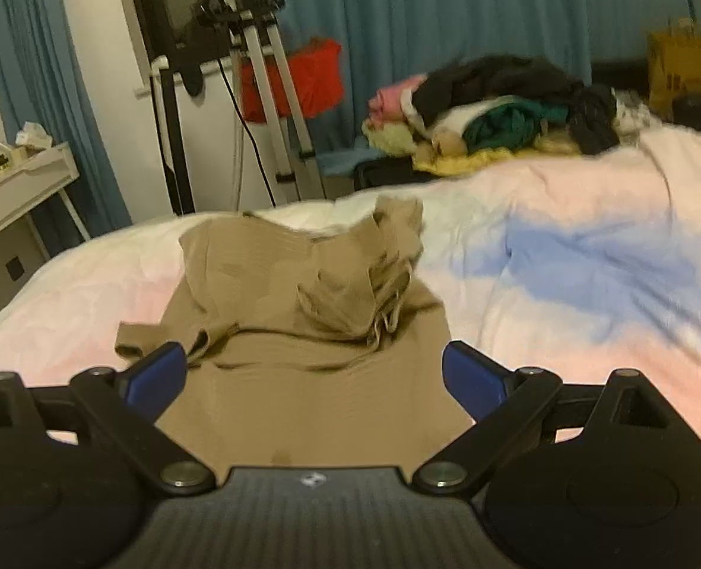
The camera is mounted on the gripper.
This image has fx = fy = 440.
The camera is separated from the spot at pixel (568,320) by 33.0 centimeters.
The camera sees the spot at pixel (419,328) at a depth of 35.1 centimeters.
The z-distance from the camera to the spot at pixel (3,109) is 138.4 centimeters.
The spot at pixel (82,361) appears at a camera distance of 38.0 centimeters.
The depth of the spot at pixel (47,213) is 163.8 centimeters.
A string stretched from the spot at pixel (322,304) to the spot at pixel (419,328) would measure 8.1 centimeters.
